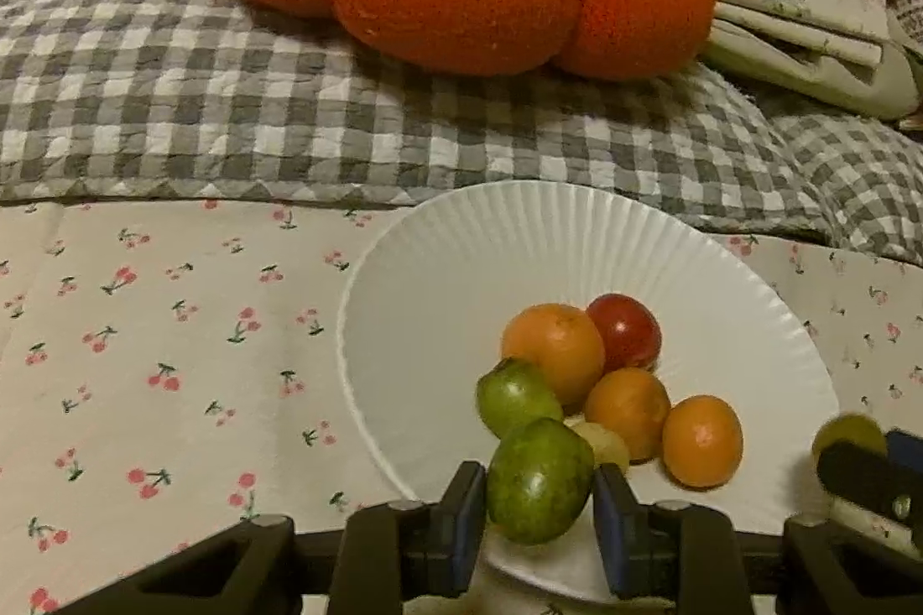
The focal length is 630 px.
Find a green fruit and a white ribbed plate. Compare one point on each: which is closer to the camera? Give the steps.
Green fruit: pixel (541, 480), depth ~ 14.6 cm
White ribbed plate: pixel (466, 237), depth ~ 27.9 cm
Comparison: 14.6 < 27.9
Answer: green fruit
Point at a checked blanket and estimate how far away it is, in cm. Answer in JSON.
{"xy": [130, 85], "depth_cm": 26.2}
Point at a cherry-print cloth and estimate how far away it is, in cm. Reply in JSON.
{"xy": [88, 371], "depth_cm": 21.0}
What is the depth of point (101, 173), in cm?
25.7
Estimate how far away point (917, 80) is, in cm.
50.0
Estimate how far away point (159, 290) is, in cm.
24.8
